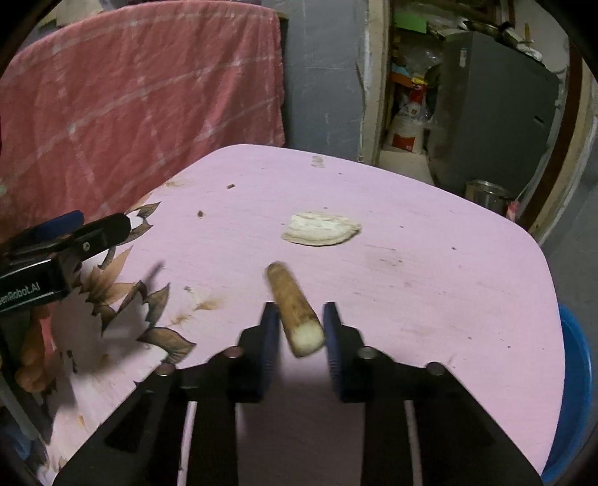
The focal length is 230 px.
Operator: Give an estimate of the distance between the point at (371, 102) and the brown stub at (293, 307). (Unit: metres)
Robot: 0.609 metres
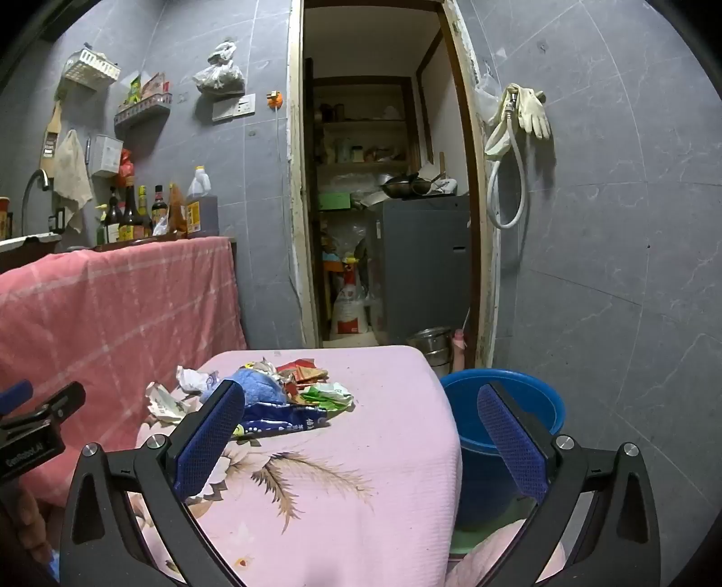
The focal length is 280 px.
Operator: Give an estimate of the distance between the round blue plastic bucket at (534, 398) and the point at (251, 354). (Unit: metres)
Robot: 0.613 metres
